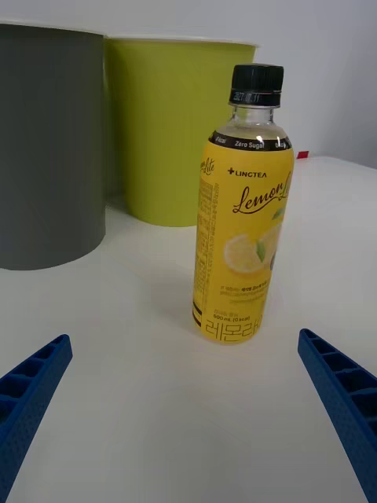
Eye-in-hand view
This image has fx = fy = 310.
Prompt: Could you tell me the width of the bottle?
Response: Approx. 0.060 m.

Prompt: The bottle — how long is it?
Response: Approx. 0.203 m.

